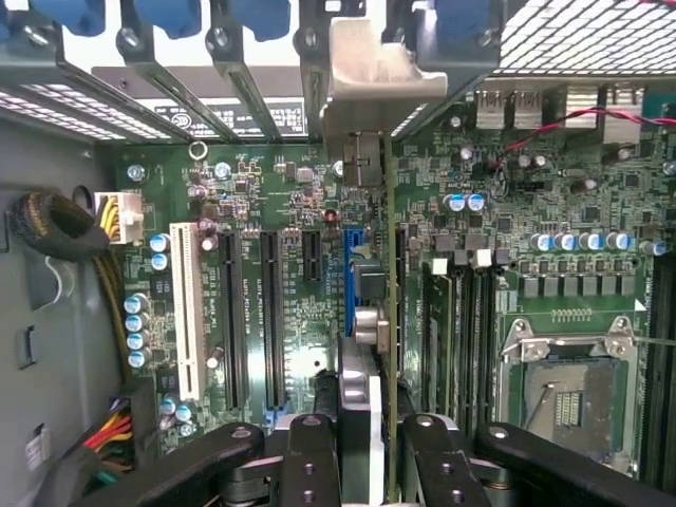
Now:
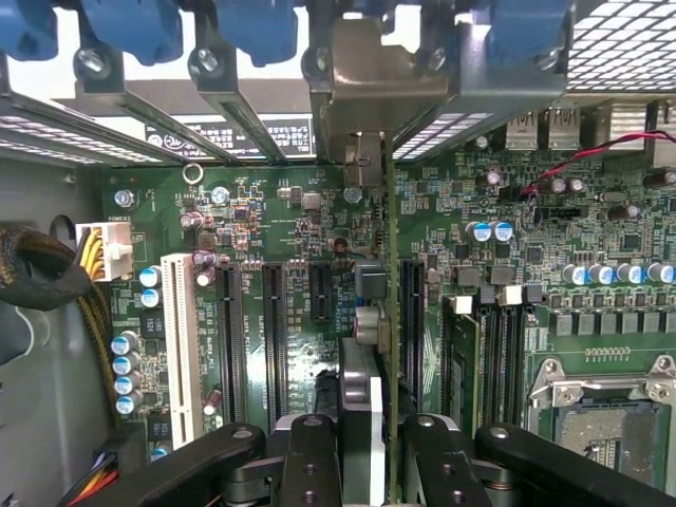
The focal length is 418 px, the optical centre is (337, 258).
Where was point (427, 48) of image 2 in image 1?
[392, 29]
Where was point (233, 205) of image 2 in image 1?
[234, 179]
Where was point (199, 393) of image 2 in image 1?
[203, 350]
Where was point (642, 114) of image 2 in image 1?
[594, 96]
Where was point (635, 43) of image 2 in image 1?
[571, 30]
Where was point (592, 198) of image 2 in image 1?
[555, 173]
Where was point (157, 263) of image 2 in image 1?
[166, 231]
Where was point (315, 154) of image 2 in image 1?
[307, 134]
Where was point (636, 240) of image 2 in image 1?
[595, 212]
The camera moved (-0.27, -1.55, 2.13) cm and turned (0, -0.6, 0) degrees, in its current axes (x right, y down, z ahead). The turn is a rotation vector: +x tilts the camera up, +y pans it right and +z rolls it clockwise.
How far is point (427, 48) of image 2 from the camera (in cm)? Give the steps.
Match in image 1: (392, 29)
Lens distortion: small
Without the rotation = (392, 29) rotated by (0, 0.6, 0) degrees = (396, 29)
Parallax in x = 396 - 427 = -31 px
Pixels from centre = 396 - 337 = 59 px
Depth = (focal length * move right - pixels from centre * move ahead) / parallax = (418 * (-0.27) - 59 * 2.13) / (-31) = (-112.86 - 125.67) / (-31) = -238.53 / (-31) = 7.7 cm
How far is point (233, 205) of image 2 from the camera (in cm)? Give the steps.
Match in image 1: (234, 179)
Lens distortion: small
Without the rotation = (234, 179) rotated by (0, 0.6, 0) degrees = (239, 179)
Parallax in y = 179 - 205 = -26 px
Pixels from centre = 179 - 258 = -79 px
Depth = (focal length * move down - pixels from centre * move ahead) / parallax = (418 * (-1.55) - (-79) * 2.13) / (-26) = (-647.9 - (-168.27)) / (-26) = -479.63 / (-26) = 18.4 cm
